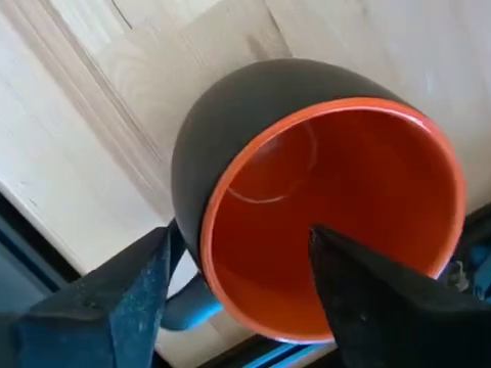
Question: So how far away from us is the orange-red-lined mug at (308, 149) in this picture?
Answer: about 19.0cm

Question: need to line the fingers up with the orange-red-lined mug at (308, 149), which way, left or right?
Answer: right

